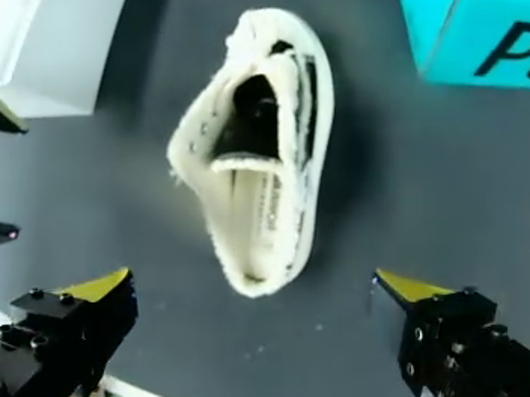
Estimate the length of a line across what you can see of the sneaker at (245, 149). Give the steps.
Actual size ~ 12.6 cm
Edge pixels: (170, 137), (323, 162)
Size in the image = sqrt((323 - 170)**2 + (162 - 137)**2) = 155 px
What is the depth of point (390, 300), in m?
0.09
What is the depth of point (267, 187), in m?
0.28
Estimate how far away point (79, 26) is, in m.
0.34
